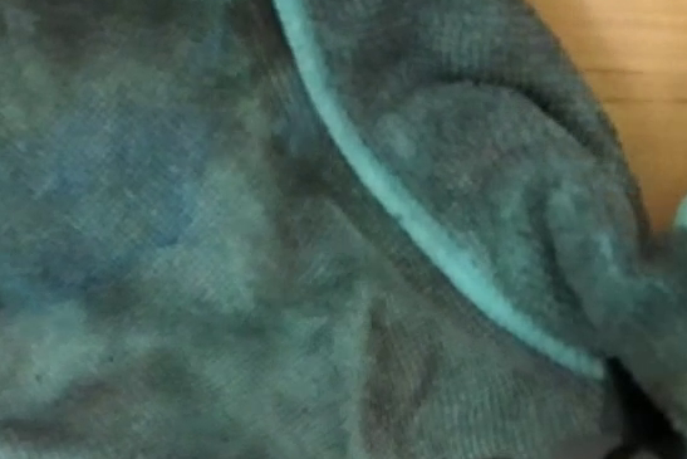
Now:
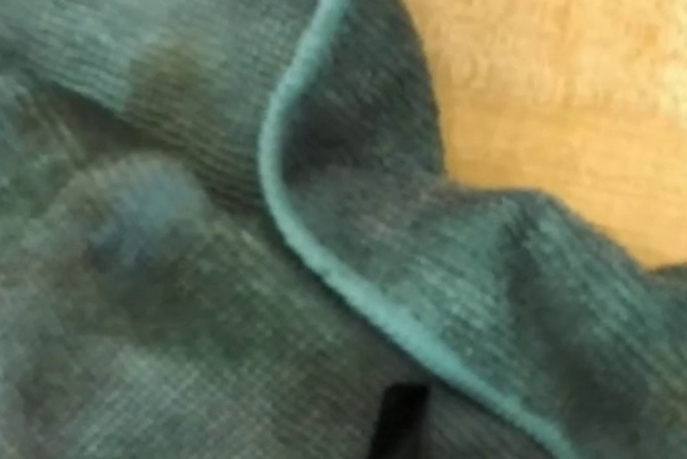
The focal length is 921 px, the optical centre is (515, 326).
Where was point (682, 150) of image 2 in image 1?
out of view
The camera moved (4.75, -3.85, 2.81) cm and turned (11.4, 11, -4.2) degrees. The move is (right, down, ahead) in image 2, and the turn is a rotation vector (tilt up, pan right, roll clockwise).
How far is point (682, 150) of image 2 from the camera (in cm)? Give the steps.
Match in image 1: out of view, so can't triangulate
Depth ≈ 17.4 cm
